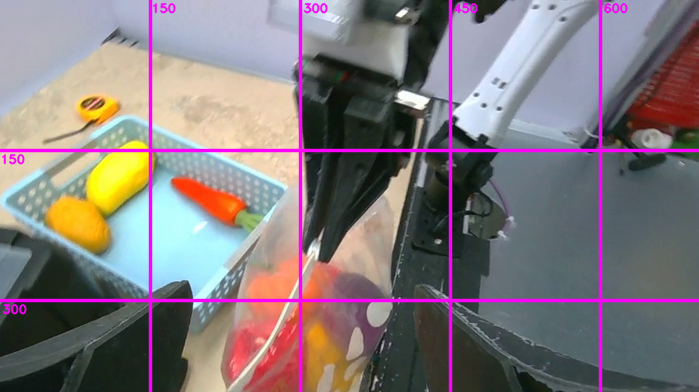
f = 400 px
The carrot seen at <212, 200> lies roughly 45.0 cm from the fingertips.
